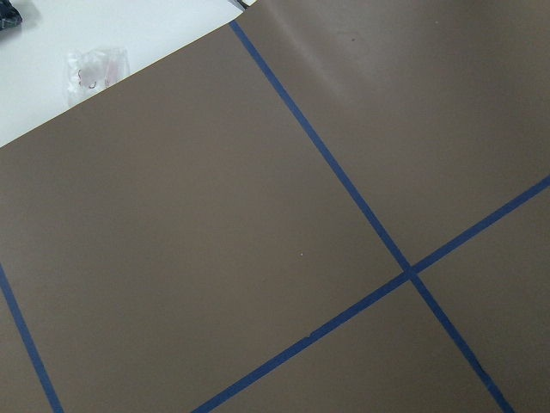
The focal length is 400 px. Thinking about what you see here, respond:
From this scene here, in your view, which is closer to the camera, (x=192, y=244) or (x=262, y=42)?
(x=192, y=244)

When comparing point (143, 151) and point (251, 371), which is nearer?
point (251, 371)

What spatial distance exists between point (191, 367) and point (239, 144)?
0.27m

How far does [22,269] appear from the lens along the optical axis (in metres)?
0.47

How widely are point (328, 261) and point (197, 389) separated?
0.20m

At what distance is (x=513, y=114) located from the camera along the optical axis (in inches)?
19.41

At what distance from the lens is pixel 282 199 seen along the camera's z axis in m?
0.48

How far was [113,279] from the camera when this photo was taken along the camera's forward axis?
46.3cm

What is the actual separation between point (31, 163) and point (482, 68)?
0.59 m

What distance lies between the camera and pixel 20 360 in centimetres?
44.4

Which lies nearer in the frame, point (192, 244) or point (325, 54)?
point (192, 244)

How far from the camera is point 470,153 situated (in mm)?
483

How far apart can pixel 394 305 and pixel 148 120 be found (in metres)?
0.38

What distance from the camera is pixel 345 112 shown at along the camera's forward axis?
0.50 metres

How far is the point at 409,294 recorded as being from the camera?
44.5 cm

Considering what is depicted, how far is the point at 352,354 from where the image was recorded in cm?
43.2

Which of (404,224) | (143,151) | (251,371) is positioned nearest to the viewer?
(251,371)

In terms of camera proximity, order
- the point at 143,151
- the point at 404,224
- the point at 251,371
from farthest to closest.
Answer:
the point at 143,151 > the point at 404,224 > the point at 251,371

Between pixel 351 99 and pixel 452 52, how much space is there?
0.486 feet

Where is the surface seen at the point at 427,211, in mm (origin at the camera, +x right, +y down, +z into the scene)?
(179, 4, 468)

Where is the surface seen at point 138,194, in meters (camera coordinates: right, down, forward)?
(-0.166, -0.016, 0.487)

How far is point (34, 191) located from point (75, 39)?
318 millimetres

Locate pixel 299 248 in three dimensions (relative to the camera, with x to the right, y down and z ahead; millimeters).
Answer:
(28, 46, 463)
